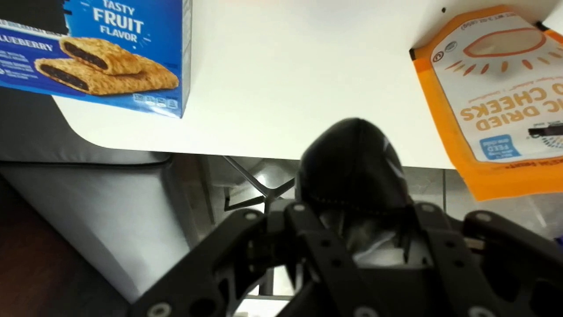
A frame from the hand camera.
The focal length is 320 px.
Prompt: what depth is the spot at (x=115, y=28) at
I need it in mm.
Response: 276 millimeters

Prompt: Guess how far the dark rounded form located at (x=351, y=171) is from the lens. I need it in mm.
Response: 141 millimeters

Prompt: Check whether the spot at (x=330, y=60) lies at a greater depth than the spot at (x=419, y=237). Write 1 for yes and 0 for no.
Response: 1

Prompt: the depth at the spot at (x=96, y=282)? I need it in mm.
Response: 1423 millimeters

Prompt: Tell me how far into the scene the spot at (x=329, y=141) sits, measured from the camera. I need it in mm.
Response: 151 millimeters

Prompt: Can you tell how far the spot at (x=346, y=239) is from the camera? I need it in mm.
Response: 140 millimeters

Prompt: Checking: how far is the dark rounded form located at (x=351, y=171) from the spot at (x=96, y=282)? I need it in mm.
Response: 1630 millimeters

